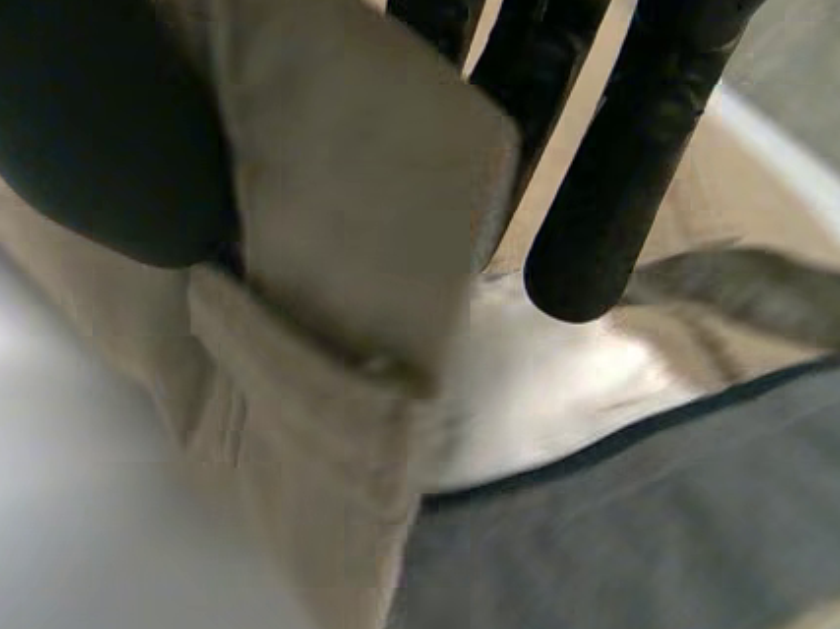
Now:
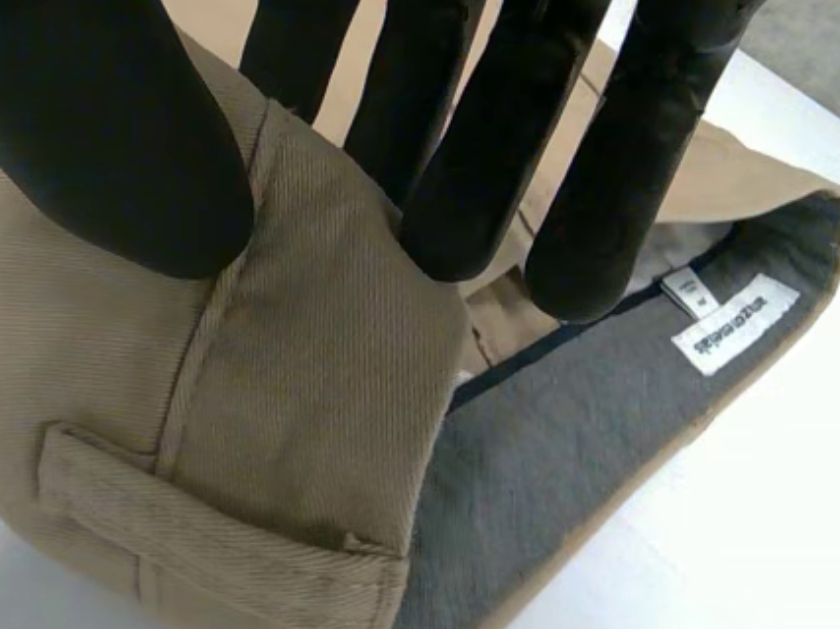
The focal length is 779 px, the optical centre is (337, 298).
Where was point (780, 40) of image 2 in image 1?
out of view
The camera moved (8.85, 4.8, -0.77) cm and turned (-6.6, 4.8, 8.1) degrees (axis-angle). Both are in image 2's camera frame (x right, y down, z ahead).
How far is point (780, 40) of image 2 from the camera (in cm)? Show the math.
Same point in image 1: out of view, so can't triangulate
Estimated depth ≈ 59.9 cm
